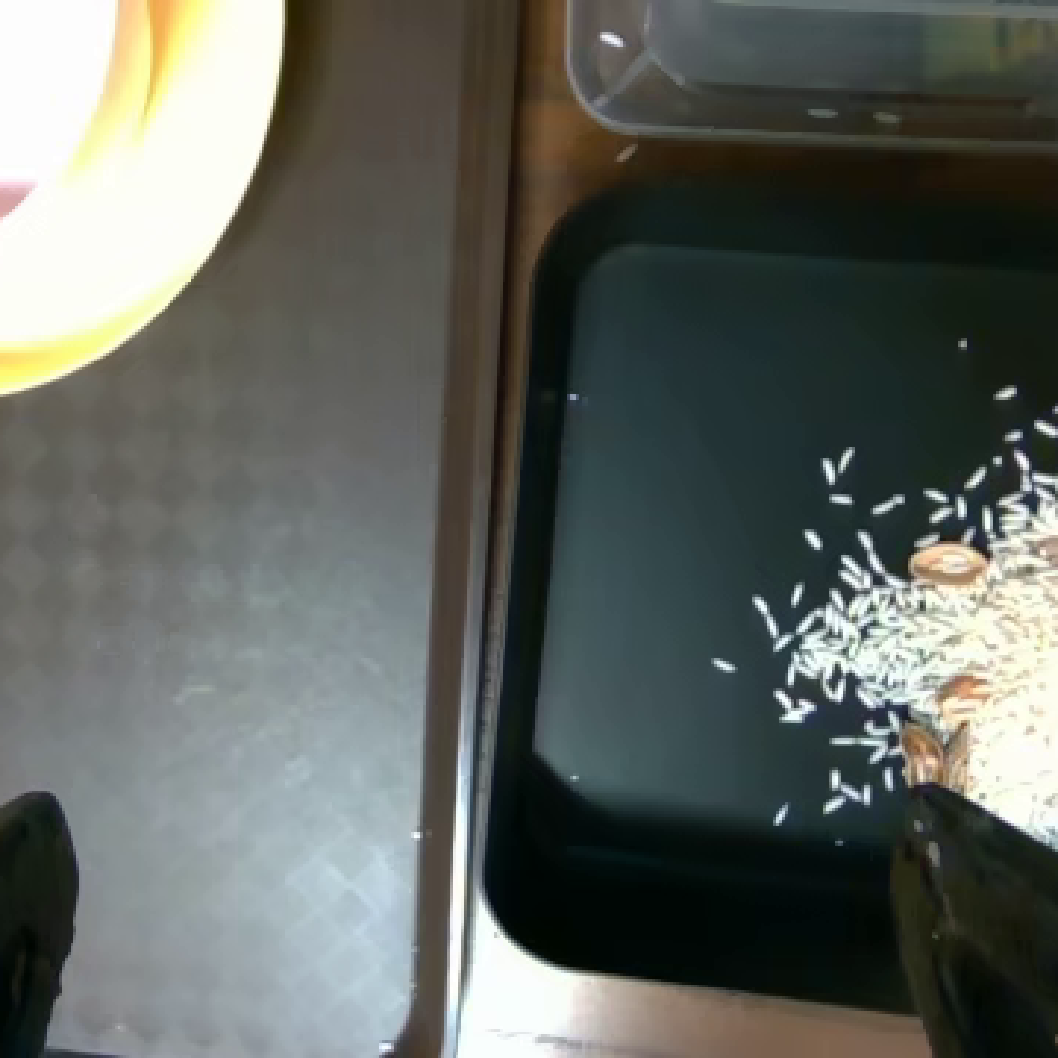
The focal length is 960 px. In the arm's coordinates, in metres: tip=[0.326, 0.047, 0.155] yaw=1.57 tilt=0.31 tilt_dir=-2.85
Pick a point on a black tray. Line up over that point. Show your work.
Black tray: pixel (756, 318)
Spot straight below the gripper: (523, 575)
Offset right in the image ≈ 0.058 m
Offset up in the image ≈ 0.067 m
Image right, in the arm's axes = (cos(yaw), sin(yaw)) = (cos(1.57), sin(1.57)) = (0.001, 1.000)
Image up, in the arm's axes = (-sin(yaw), cos(yaw)) = (-1.000, 0.001)
Move = offset right × image right + offset up × image up = 0.058 × (0.001, 1.000) + 0.067 × (-1.000, 0.001) = (-0.067, 0.058) m
New position = tip + move = (0.326, 0.047) + (-0.067, 0.058) = (0.259, 0.105) m
Distance to move = √((-0.067)² + 0.058²) = 0.089 m
Lined up before moving (within 0.02 m)? 0.089 ≥ 0.02, so no
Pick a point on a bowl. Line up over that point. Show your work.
Bowl: pixel (221, 86)
Spot straight below the gripper: (523, 575)
Offset right in the image ≈ -0.075 m
Offset up in the image ≈ 0.123 m
Image right, in the arm's axes = (cos(yaw), sin(yaw)) = (cos(1.57), sin(1.57)) = (0.001, 1.000)
Image up, in the arm's axes = (-sin(yaw), cos(yaw)) = (-1.000, 0.001)
Move = offset right × image right + offset up × image up = -0.075 × (0.001, 1.000) + 0.123 × (-1.000, 0.001) = (-0.123, -0.075) m
New position = tip + move = (0.326, 0.047) + (-0.123, -0.075) = (0.203, -0.028) m
Distance to move = √((-0.123)² + (-0.075)²) = 0.144 m
Lined up before moving (within 0.02 m)? 0.144 ≥ 0.02, so no
